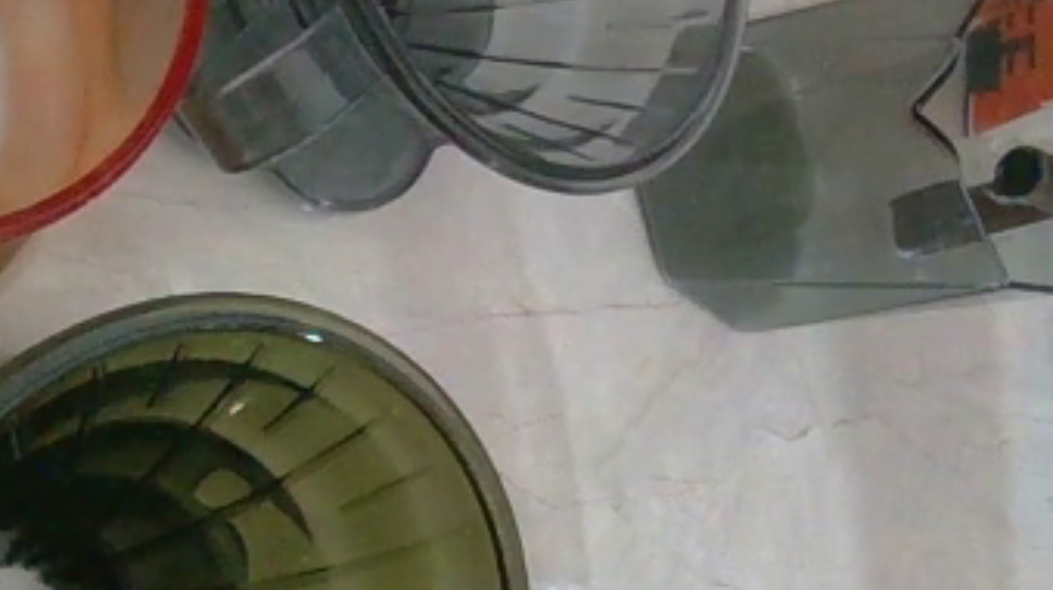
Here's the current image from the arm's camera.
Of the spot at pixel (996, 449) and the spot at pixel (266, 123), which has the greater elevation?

The spot at pixel (266, 123)

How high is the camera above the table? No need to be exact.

0.23 m

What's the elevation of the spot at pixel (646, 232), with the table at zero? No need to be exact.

0.00 m

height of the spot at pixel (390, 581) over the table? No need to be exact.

0.06 m

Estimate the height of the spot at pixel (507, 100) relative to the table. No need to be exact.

0.05 m

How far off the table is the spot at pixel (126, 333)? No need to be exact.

0.08 m

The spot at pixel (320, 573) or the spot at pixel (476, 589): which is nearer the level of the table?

The spot at pixel (320, 573)

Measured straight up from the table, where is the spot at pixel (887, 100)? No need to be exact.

0.08 m

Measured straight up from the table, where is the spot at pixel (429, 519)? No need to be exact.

0.07 m

